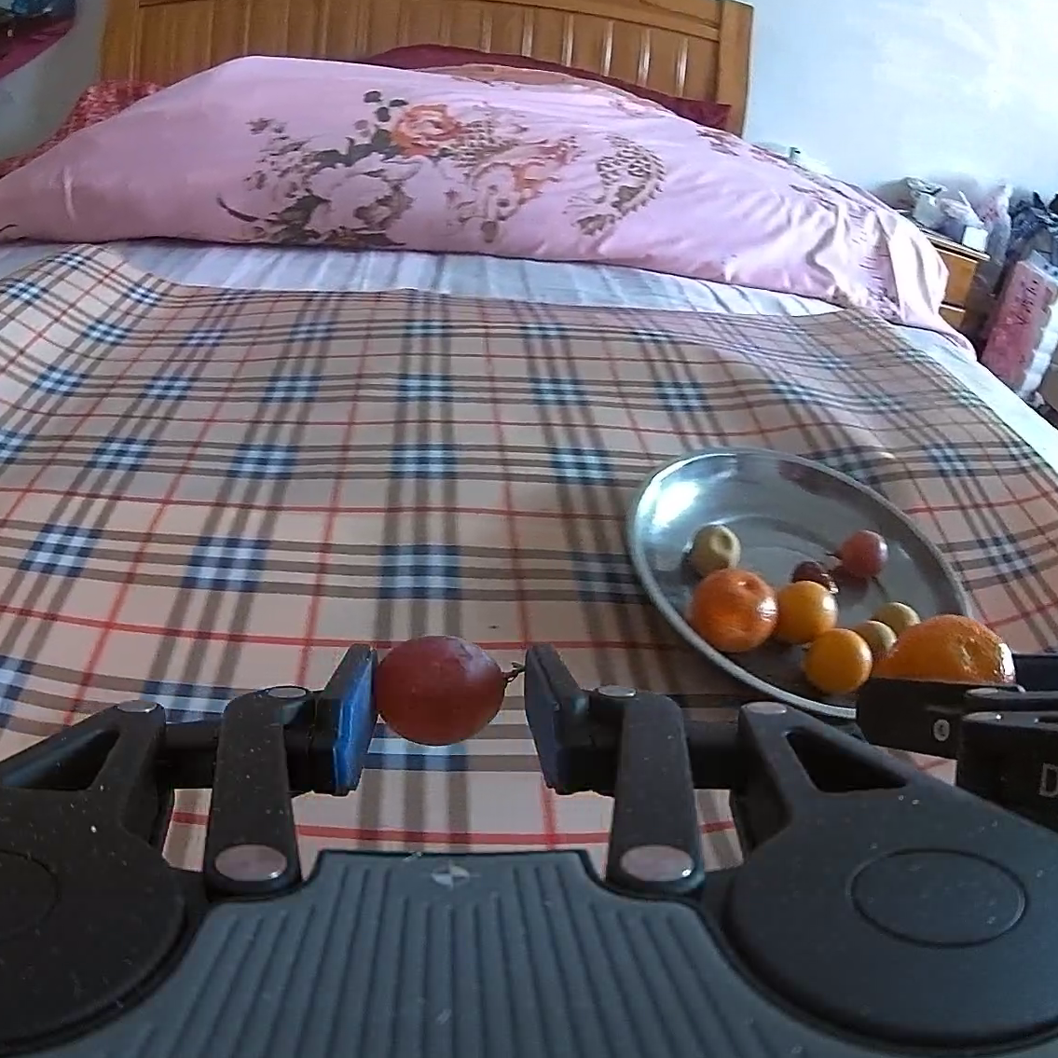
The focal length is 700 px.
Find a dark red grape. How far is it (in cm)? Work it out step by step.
Pixel: (436, 688)
Opposite edges: (396, 731), (477, 647)
Apparent size = sqrt((477 - 396)**2 + (731 - 647)**2) = 117 px
True size ~ 2.4 cm
Distance from the camera = focal length * true size / apparent size = 700 * 2.4 / 117 = 14.4 cm
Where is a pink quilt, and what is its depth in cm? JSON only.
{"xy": [265, 150], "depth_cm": 77.3}
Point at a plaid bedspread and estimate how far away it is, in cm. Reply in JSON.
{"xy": [104, 482], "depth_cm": 39.0}
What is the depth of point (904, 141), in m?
1.843
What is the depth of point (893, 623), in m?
0.311
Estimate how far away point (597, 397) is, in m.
0.509
